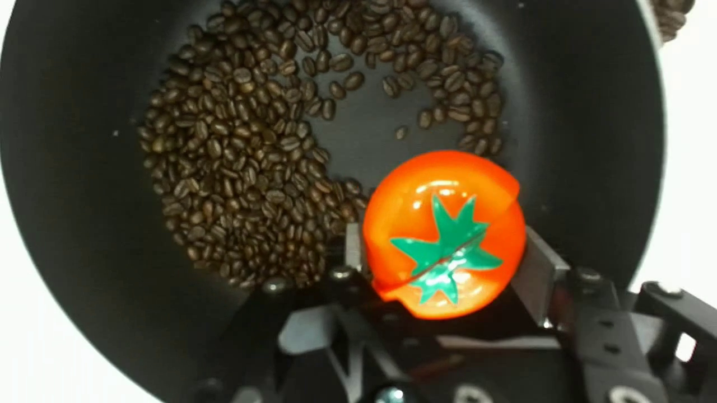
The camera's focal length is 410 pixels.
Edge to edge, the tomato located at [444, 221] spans 2.2 inches.
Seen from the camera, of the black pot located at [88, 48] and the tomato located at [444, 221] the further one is the black pot.
